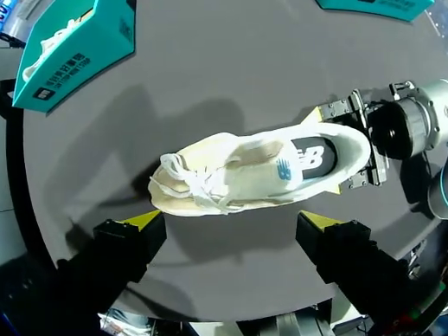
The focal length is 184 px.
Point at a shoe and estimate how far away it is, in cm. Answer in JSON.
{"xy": [254, 170], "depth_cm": 18.5}
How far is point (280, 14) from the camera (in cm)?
27.6
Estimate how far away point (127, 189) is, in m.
0.283
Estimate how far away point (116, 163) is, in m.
0.284
